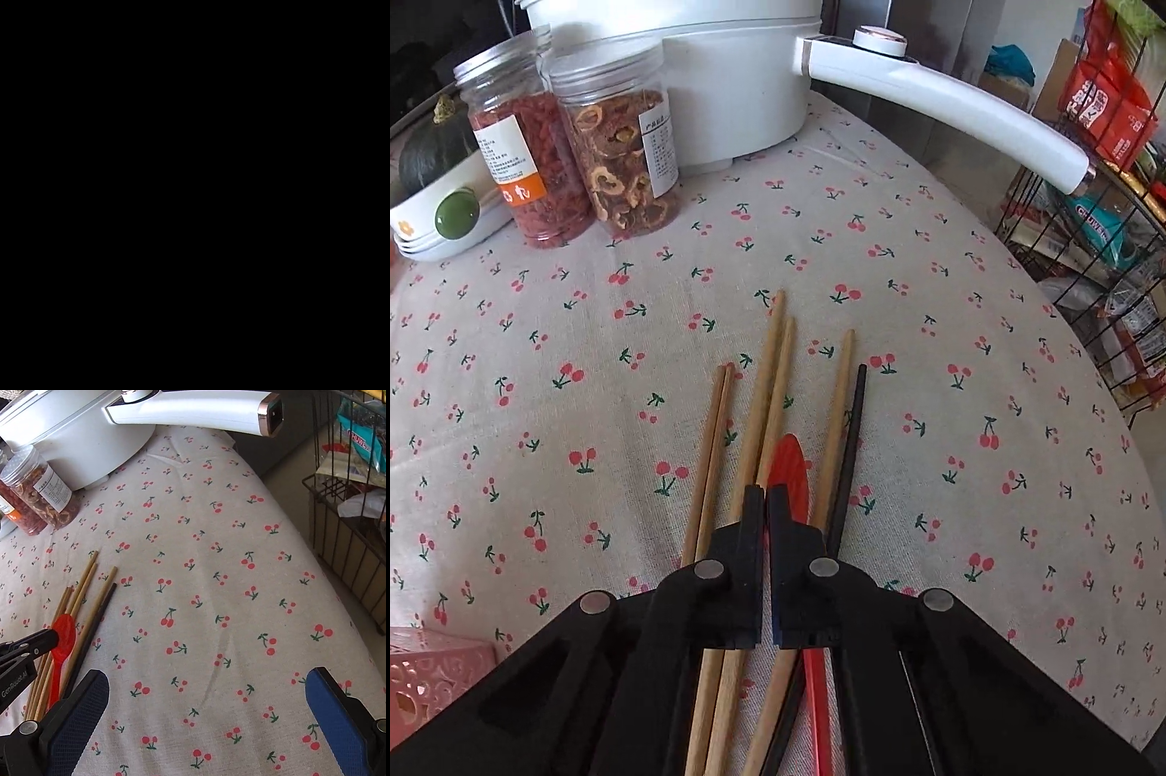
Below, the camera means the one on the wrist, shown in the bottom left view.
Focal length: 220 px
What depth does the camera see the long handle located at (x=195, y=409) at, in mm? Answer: 214 mm
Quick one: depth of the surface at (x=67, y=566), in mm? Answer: 305 mm
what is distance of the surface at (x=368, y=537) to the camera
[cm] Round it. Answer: 32 cm
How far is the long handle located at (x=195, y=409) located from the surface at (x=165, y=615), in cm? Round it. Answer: 20 cm
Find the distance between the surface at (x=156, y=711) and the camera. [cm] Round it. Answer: 19 cm
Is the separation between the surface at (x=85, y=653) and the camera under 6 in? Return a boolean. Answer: false
